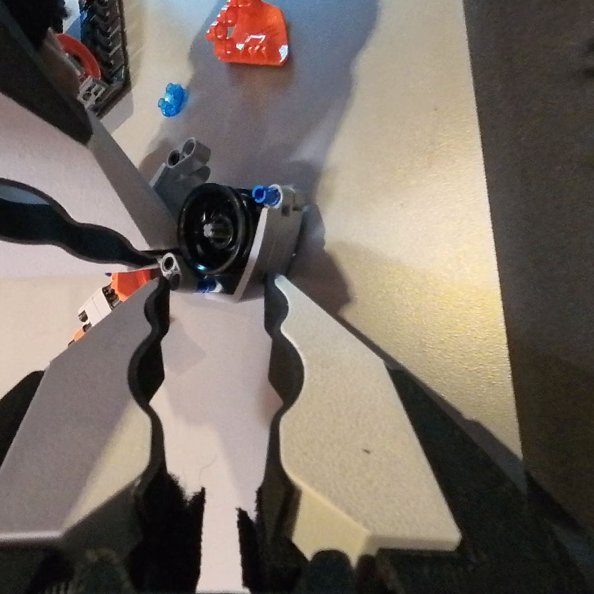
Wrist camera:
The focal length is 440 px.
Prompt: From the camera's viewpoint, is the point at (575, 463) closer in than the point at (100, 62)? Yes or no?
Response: Yes

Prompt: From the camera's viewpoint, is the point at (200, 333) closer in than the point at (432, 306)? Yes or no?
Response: No

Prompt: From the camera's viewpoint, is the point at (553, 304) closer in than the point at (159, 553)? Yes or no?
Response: Yes

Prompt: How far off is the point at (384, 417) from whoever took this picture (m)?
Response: 0.084 metres

